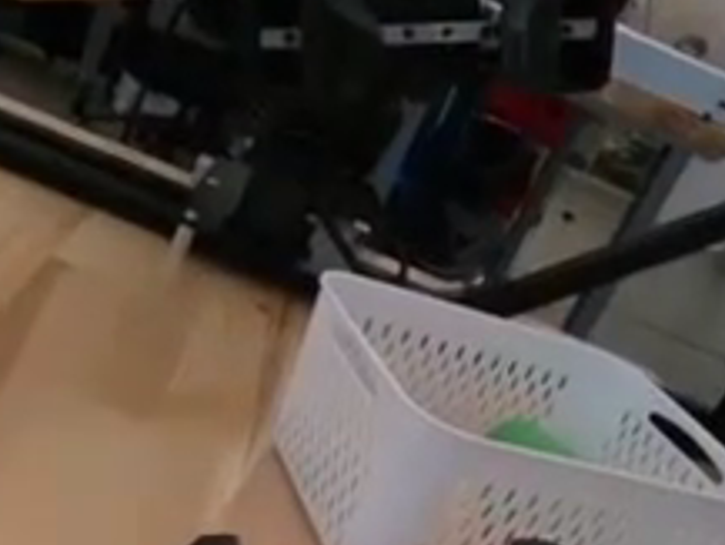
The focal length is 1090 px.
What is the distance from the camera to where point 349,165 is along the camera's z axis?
2.440 feet

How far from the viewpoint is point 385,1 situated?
59.5 cm

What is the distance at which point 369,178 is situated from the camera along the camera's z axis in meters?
0.770

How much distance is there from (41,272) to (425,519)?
294 mm

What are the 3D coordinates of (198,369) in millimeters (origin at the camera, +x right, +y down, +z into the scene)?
(-87, 52, 566)

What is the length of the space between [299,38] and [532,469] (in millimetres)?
287

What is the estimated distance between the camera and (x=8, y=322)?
0.523m

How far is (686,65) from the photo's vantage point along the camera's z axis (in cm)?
250.3

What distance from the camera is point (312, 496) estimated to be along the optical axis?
18.54 inches

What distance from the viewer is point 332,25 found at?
56.6cm

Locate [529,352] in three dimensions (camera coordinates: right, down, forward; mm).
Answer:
(86, 43, 571)

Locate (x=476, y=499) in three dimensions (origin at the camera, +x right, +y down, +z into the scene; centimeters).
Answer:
(4.3, 8.7, 41.1)

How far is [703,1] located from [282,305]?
4.158 metres

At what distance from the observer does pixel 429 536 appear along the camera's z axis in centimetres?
41.7

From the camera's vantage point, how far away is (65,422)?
1.498ft
